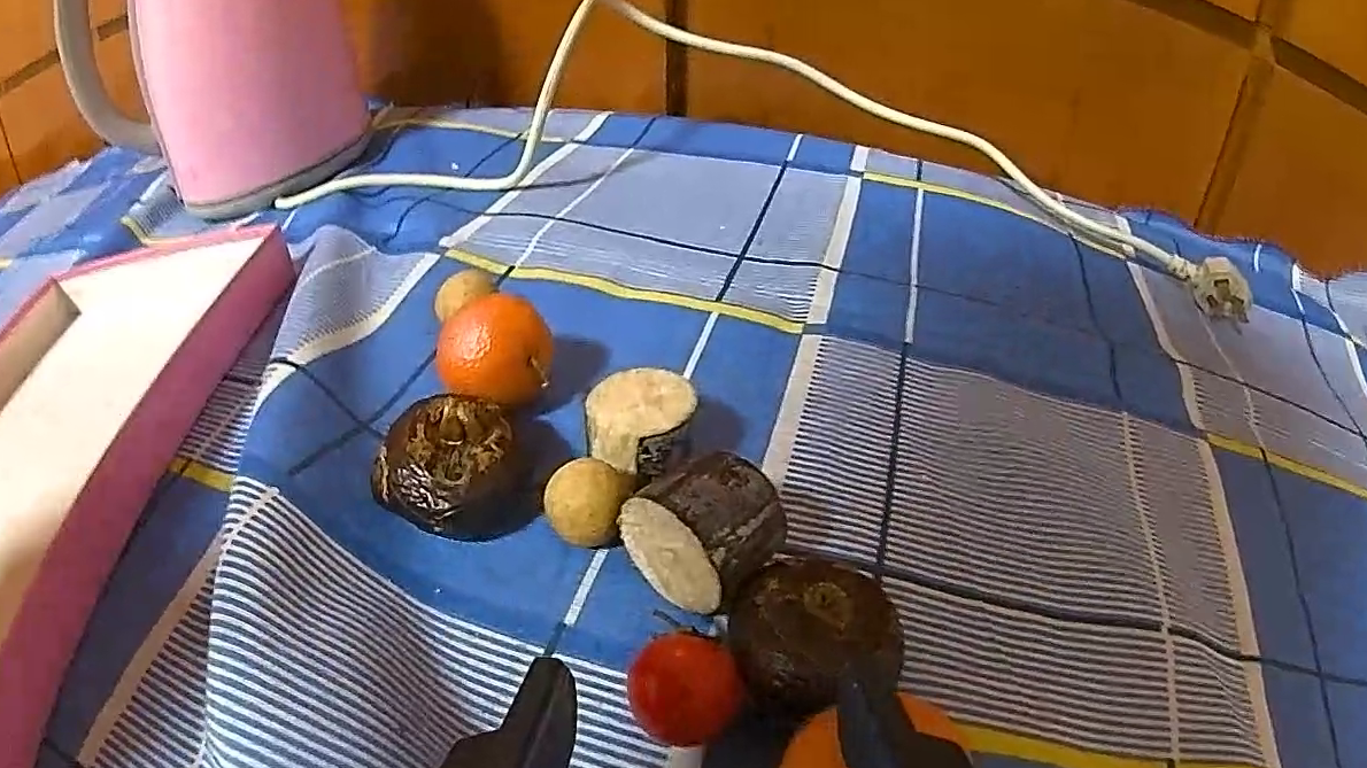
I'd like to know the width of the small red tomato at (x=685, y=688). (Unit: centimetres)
2.5
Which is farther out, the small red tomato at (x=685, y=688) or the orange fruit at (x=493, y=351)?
orange fruit
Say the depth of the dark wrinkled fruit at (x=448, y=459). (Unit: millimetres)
186
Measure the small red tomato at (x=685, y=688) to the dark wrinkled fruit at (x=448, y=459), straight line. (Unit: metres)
0.092
